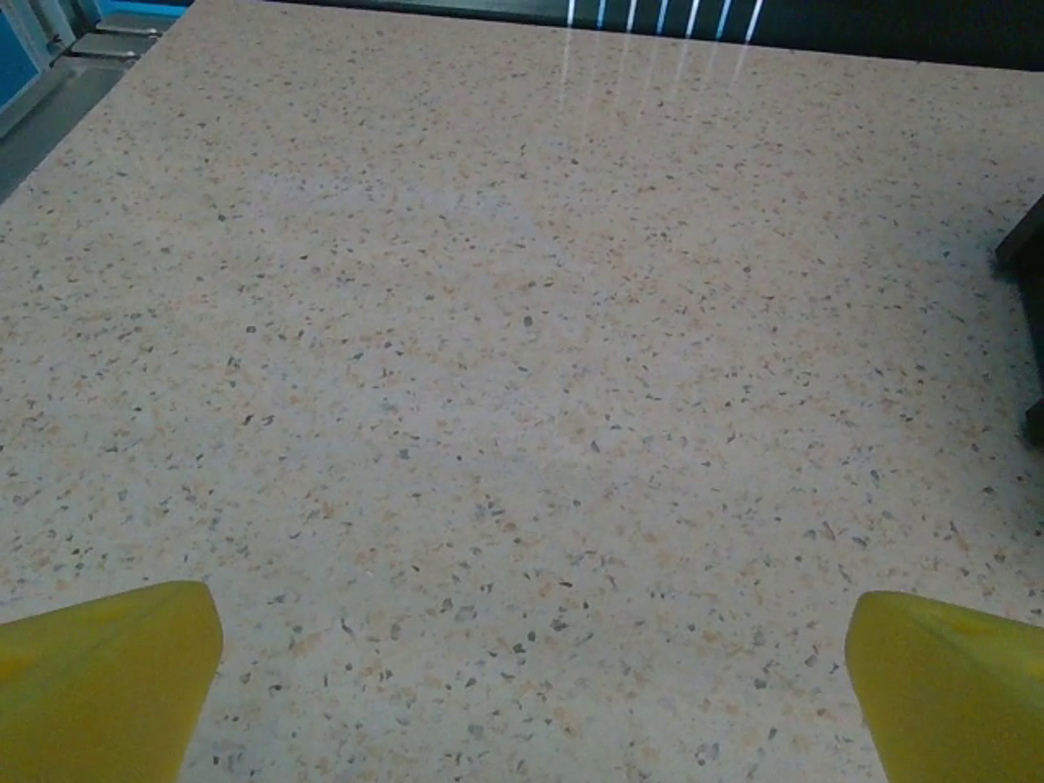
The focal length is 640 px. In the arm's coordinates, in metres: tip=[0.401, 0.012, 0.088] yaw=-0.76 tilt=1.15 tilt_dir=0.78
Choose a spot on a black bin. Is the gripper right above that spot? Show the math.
Black bin: pixel (1028, 261)
Spot straight below the gripper: (508, 731)
Offset right in the image ≈ 0.208 m
Offset up in the image ≈ 0.176 m
Image right, in the arm's axes = (cos(yaw), sin(yaw)) = (cos(-0.76), sin(-0.76)) = (0.725, -0.689)
Image up, in the arm's axes = (-sin(yaw), cos(yaw)) = (0.689, 0.725)
Move = offset right × image right + offset up × image up = 0.208 × (0.725, -0.689) + 0.176 × (0.689, 0.725) = (0.272, -0.016) m
Target = tip + move = (0.401, 0.012) + (0.272, -0.016) = (0.673, -0.004) m
Distance to move = √(0.272² + (-0.016)²) = 0.272 m
Lined up (within 0.02 m)? 0.272 ≥ 0.02, so no
